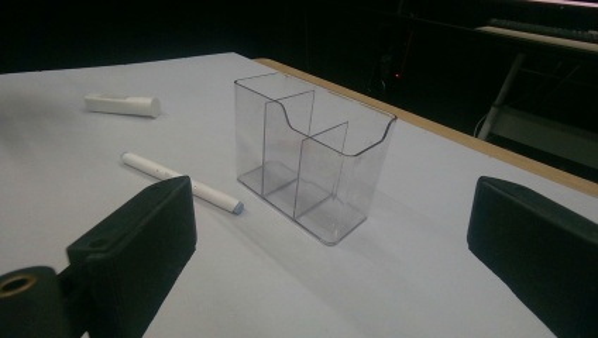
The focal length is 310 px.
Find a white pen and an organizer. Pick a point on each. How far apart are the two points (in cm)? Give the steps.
White pen: at (145, 165), depth ≈ 29.6 cm
Organizer: at (315, 137), depth ≈ 23.3 cm
Difference in the image plane ≈ 16.2 cm
Depth difference = 29.6 - 23.3 = 6.3 cm
Total distance = √(difference in the image plane² + depth difference²) = √(16.2² + 6.3²) = 17.4 cm
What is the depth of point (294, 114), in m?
0.271
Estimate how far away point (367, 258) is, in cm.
24.2
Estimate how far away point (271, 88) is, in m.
0.291
